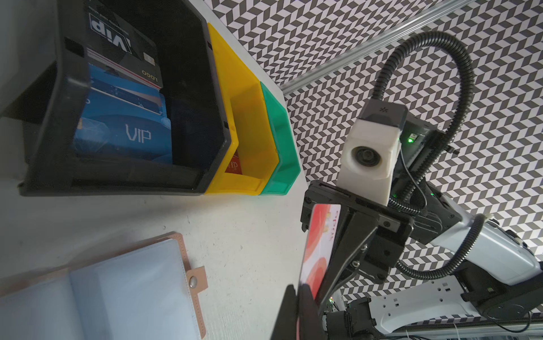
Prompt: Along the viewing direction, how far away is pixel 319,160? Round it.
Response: 0.86 m

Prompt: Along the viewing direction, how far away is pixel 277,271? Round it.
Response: 0.39 m

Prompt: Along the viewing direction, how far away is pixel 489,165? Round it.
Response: 0.65 m

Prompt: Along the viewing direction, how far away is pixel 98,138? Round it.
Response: 0.15 m

